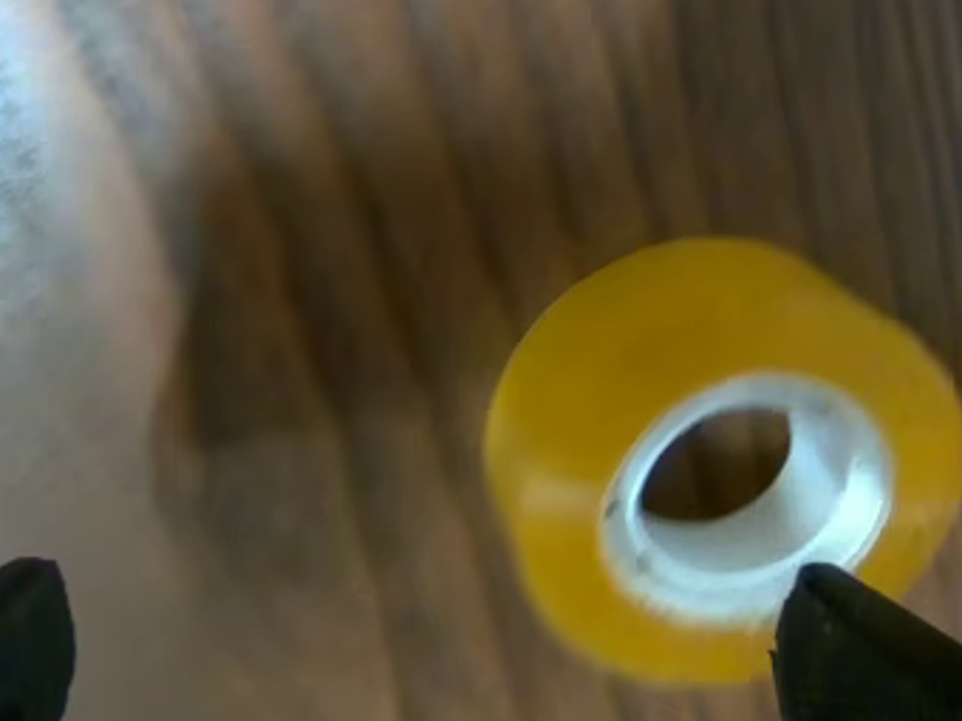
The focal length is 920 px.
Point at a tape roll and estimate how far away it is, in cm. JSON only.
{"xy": [708, 329], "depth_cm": 10.6}
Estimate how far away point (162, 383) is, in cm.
11.1
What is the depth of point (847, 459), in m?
0.114
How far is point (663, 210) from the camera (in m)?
0.112
